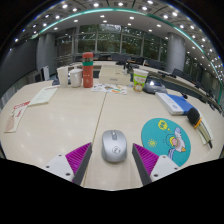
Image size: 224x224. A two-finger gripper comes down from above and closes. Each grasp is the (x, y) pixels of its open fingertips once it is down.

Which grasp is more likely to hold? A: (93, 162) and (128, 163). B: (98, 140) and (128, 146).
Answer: B

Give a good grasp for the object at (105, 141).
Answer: [[98, 146], [128, 146]]

